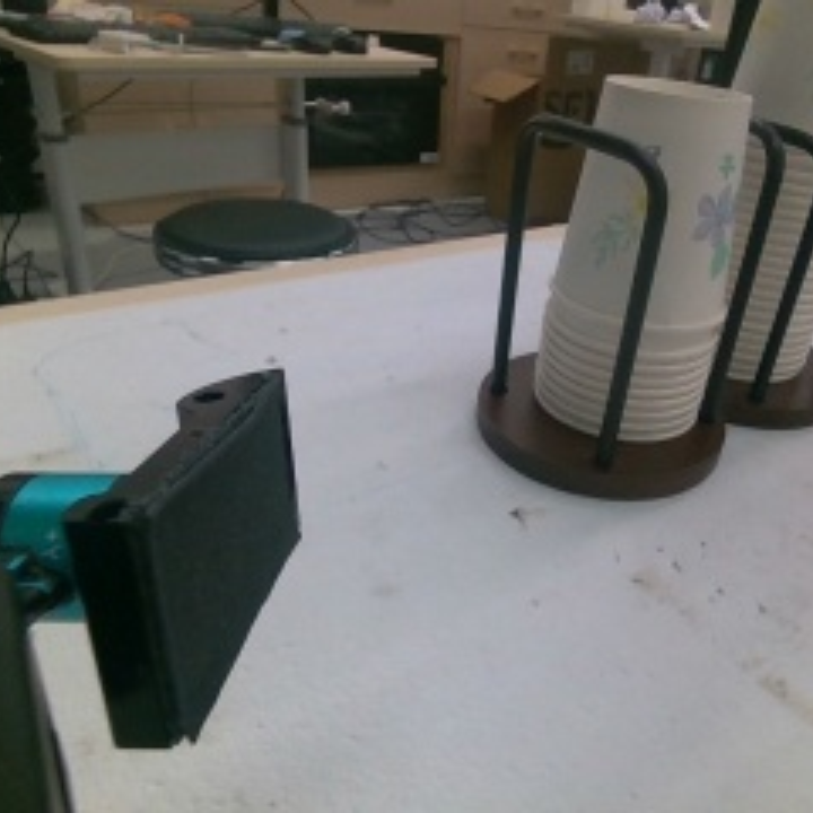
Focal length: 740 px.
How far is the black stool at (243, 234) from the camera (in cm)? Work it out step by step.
Real span ≈ 30.4 cm
Edges: (153, 243), (349, 224)
Apparent span = √((349 - 153)² + (243 - 224)²) = 197 px
Distance = focal length × real span / apparent span = 740 × 30.4 / 197 = 114.2 cm
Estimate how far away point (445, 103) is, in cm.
278.8
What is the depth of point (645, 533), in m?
0.267
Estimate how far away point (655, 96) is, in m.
0.242
